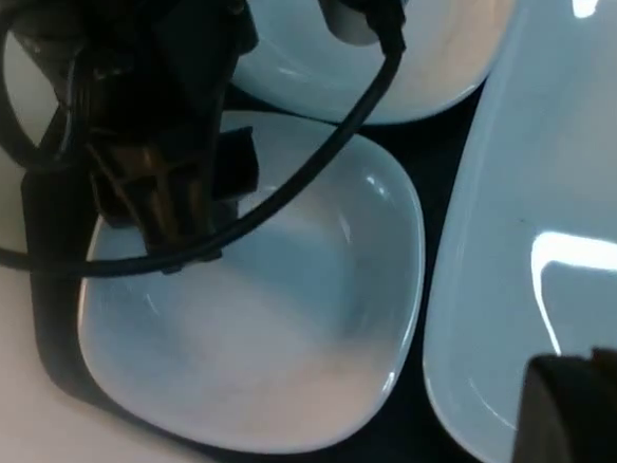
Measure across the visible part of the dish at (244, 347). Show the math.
Physical size ≈ 13.1 cm
Opposite edges: (124, 408), (423, 248)
Size in the image = √((423 − 124)² + (408 − 248)²) = 339 px
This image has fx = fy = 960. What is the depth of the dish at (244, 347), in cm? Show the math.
Distance = focal length × physical size / size in the image = 960 × 13.1 / 339 = 37.1 cm
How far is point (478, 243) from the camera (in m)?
0.372
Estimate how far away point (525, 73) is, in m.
0.385
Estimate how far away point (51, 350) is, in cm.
40.0
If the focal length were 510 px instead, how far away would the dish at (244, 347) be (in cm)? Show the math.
Distance = focal length × physical size / size in the image = 510 × 13.1 / 339 = 19.7 cm
